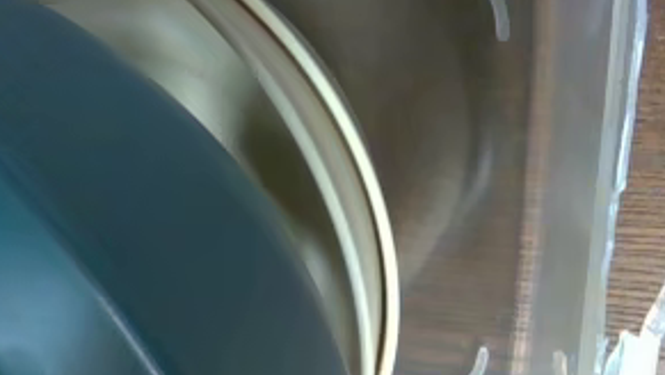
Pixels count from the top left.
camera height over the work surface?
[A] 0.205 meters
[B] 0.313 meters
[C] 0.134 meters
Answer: [A] 0.205 meters
